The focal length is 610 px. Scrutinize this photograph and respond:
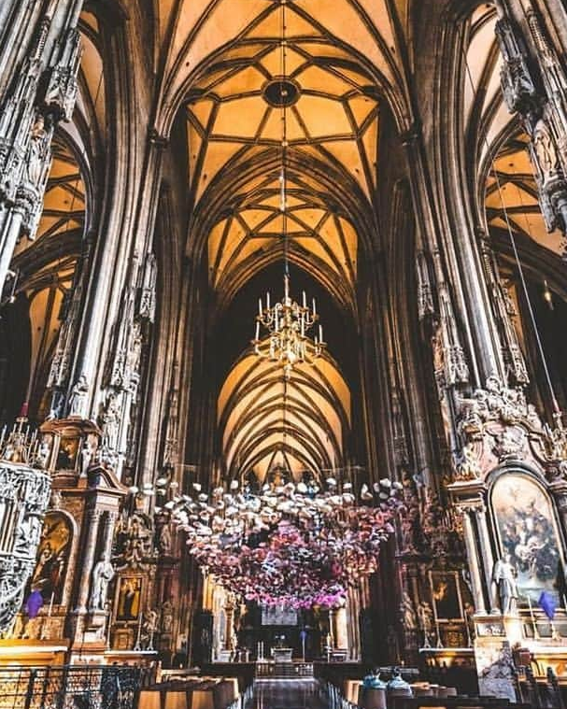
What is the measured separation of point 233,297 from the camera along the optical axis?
2874cm

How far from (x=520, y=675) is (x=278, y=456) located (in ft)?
132

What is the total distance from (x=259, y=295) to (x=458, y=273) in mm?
16326

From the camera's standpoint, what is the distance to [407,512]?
15.6 m

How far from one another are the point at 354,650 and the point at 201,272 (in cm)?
1964

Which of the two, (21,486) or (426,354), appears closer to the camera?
(21,486)

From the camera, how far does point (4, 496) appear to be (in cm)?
631

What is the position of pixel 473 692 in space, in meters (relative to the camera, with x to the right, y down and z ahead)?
(3.07, 5.43, 10.62)

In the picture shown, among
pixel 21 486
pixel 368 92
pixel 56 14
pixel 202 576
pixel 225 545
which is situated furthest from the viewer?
pixel 202 576

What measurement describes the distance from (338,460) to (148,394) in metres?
23.9

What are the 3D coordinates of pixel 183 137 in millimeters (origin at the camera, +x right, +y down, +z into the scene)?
(-3534, -7674, 20800)

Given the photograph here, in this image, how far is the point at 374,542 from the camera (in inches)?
610

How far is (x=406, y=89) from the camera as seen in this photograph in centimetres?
1676

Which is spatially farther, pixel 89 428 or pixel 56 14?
pixel 89 428

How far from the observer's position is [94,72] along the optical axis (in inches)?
590

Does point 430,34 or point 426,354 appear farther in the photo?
point 426,354

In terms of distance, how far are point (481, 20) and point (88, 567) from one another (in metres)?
14.4

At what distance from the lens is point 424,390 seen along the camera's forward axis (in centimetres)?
1870

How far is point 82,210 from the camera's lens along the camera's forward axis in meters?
21.0

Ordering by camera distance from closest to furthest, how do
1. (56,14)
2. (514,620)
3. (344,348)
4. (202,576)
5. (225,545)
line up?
(56,14) → (514,620) → (225,545) → (202,576) → (344,348)

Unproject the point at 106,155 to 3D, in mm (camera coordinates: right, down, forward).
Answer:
(-4365, -4941, 14606)

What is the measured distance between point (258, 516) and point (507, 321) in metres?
7.03

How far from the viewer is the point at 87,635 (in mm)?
10745
